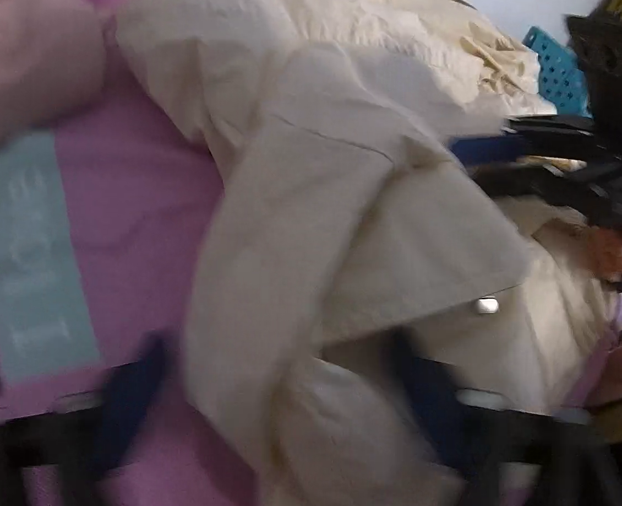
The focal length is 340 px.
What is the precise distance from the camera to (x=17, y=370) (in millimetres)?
93

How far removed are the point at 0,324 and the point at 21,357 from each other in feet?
0.063

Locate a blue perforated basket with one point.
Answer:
(554, 70)

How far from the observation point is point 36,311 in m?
0.108

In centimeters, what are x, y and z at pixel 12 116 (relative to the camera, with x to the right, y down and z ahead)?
(-17.9, -8.4, 13.3)

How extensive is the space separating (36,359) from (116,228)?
2.81 inches

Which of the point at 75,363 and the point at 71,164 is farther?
the point at 71,164

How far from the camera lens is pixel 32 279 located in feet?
0.370

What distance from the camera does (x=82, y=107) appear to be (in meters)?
0.161

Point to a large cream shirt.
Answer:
[333,198]

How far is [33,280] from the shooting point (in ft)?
0.370

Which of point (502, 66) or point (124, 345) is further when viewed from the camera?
point (502, 66)

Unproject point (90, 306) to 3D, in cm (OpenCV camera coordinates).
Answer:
(-9.2, 2.3, 12.0)

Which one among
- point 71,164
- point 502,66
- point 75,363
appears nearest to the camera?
point 75,363

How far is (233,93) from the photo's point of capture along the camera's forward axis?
14.7cm

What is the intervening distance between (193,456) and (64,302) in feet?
0.274

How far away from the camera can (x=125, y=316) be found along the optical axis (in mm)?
123

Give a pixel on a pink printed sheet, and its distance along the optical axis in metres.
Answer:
(124,198), 0.146 metres

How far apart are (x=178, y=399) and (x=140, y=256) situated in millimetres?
65

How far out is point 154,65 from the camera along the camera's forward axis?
0.153 m
